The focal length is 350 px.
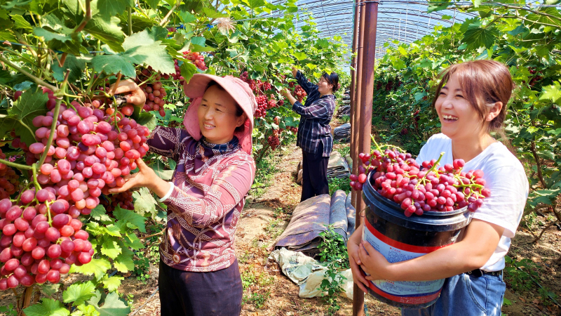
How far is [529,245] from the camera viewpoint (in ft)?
14.8

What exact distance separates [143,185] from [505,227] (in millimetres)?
1240

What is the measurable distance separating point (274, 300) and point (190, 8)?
287 centimetres

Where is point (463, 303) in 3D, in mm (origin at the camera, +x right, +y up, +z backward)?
(737, -585, -1389)

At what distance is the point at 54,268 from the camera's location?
2.70 feet

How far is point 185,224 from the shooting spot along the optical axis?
5.32 ft

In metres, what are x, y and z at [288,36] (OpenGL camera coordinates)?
(0.13, 1.99, -5.67)

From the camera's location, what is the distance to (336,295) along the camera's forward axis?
345 centimetres

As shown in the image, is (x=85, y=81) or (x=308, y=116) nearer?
(x=85, y=81)

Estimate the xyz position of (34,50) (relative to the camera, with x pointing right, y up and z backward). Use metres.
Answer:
(-0.67, 0.29, -0.94)

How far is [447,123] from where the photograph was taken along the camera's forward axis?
1.44 meters

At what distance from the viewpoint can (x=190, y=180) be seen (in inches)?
64.7

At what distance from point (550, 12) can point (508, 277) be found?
2.89 m

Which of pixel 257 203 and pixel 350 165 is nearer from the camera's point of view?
pixel 257 203

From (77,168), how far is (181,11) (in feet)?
2.46

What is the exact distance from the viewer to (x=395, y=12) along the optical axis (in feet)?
62.4

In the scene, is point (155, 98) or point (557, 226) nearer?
point (155, 98)

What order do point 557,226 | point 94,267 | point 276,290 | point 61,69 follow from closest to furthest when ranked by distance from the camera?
point 61,69, point 94,267, point 276,290, point 557,226

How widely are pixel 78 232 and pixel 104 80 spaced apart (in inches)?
16.0

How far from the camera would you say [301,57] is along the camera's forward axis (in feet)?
15.1

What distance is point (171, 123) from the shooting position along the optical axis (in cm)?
280

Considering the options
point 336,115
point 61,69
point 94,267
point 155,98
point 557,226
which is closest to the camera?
point 61,69

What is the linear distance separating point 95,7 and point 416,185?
3.51ft
